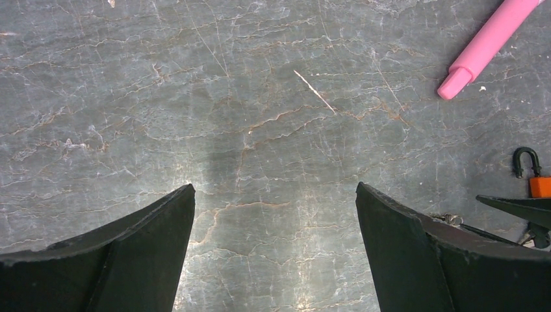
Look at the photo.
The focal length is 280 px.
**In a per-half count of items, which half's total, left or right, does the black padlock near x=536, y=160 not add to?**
left

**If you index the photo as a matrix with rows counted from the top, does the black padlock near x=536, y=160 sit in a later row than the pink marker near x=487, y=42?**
yes

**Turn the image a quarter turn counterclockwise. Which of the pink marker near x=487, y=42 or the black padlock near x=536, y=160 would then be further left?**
the pink marker

